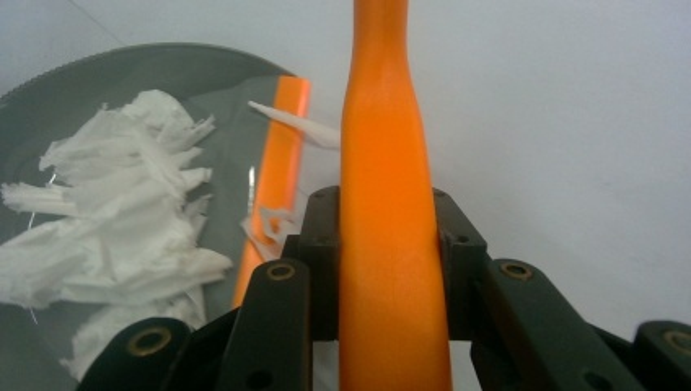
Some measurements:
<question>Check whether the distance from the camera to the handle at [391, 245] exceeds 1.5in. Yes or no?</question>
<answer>yes</answer>
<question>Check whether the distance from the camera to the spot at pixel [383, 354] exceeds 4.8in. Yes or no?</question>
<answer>no</answer>
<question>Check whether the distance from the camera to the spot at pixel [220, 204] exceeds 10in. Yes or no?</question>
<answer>no</answer>
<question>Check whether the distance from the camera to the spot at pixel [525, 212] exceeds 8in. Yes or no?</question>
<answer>no</answer>
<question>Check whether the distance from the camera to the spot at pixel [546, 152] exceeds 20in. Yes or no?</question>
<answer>no</answer>
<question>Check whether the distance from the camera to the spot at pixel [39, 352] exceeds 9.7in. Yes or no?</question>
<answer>no</answer>
